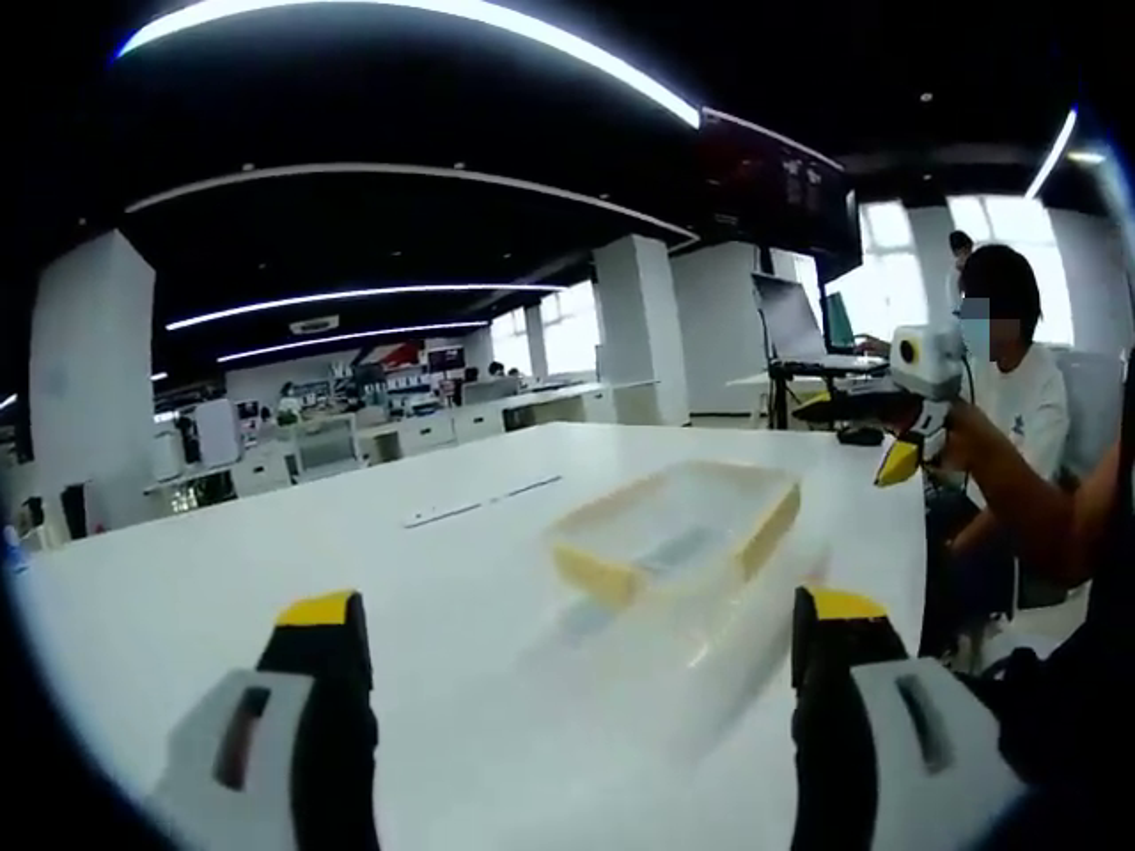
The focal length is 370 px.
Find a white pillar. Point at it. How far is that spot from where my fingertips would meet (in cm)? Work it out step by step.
Where the fingertips would meet: at (569, 567), depth ≈ 12.4 cm
White pillar: at (641, 328), depth ≈ 437.8 cm
Ahead = object depth − fingertip depth = 437.8 − 12.4 = 425.4 cm
Right of the fingertips ≈ 77.8 cm
Down from the fingertips ≈ -119.5 cm
Straight-line distance = √(ahead² + right² + down²) = √(425.4² + 77.8² + (-119.5)²) = 448.7 cm
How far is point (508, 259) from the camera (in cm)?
494.3
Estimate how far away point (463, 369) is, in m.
5.55
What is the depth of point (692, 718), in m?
0.15
